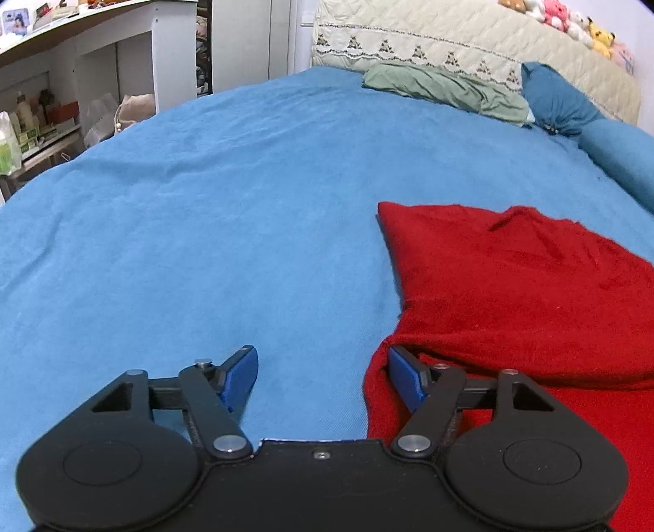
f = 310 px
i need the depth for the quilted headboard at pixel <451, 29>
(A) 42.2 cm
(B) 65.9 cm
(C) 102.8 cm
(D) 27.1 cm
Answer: C
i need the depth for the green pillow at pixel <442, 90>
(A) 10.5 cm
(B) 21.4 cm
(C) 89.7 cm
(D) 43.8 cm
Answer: C
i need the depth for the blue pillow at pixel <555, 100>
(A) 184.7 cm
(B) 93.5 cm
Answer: B
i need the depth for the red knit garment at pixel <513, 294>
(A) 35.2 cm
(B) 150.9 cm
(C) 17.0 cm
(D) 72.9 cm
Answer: C
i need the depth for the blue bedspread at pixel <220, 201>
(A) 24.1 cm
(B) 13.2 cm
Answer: A
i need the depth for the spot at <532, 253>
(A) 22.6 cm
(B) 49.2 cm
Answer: A
